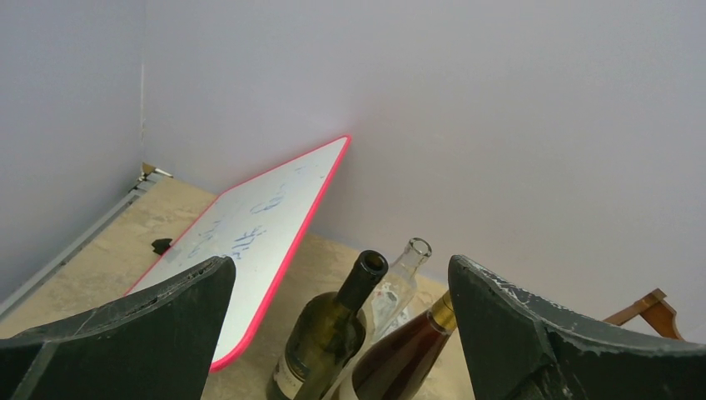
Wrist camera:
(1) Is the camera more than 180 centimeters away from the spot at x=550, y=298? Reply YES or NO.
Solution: NO
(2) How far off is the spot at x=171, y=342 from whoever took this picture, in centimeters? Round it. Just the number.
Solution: 10
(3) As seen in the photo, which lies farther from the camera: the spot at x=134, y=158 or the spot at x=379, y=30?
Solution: spot at x=134, y=158
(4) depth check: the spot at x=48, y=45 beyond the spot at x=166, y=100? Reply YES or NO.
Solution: NO
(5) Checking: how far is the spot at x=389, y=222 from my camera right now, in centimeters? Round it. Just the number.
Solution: 69
